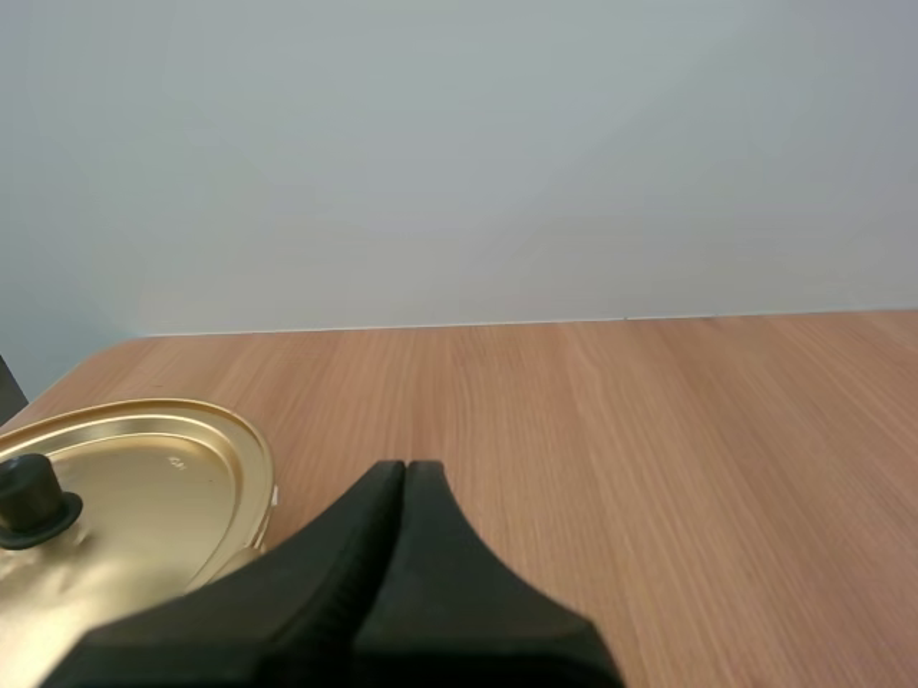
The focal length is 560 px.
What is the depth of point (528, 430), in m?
0.371
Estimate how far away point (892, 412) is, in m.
0.368
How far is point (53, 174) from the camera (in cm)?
44.6
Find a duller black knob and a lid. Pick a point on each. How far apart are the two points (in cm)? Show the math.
Duller black knob: pixel (29, 498), depth ≈ 19.9 cm
Lid: pixel (158, 480), depth ≈ 24.3 cm
Difference across the image ≈ 2.3 cm
Depth difference = 24.3 − 19.9 = 4.4 cm
Straight-line distance = √(difference across the image² + depth difference²) = √(2.3² + 4.4²) = 5.0 cm
